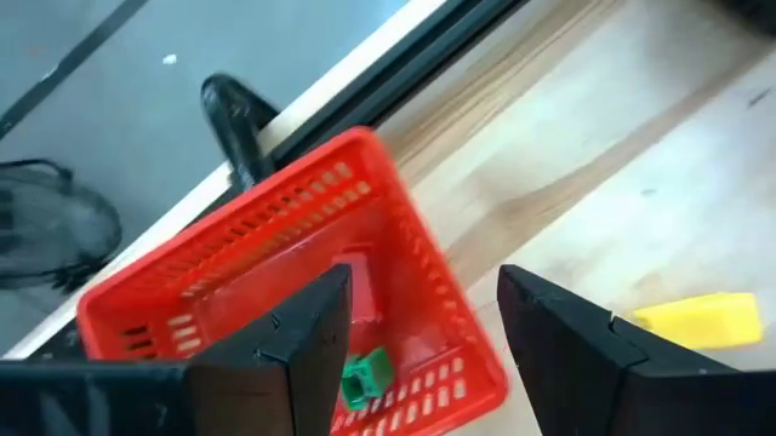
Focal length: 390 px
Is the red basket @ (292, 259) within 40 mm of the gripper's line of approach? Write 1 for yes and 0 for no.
0
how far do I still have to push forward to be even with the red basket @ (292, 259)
94 mm
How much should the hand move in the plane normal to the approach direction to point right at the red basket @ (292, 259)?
left: 63 mm, then down: 35 mm
